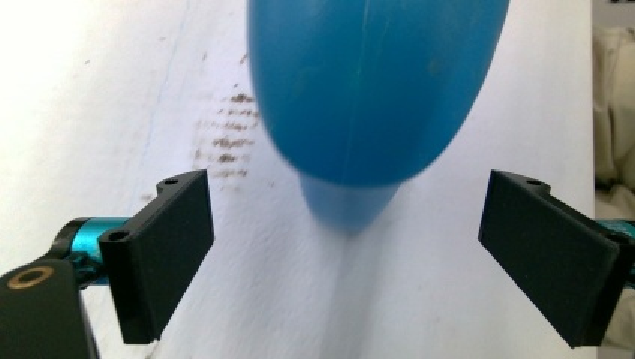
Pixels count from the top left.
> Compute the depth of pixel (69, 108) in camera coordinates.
Its depth is about 24.3 cm.
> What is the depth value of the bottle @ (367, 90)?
It's about 5.6 cm away.
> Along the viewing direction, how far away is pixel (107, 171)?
Roughly 22.9 cm from the viewpoint.
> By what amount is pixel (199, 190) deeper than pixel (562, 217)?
Depth difference is 2.5 cm.
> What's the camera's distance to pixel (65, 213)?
Somewhere near 22.4 cm.
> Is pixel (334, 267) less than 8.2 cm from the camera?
no
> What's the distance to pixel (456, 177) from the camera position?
21.2 cm from the camera.
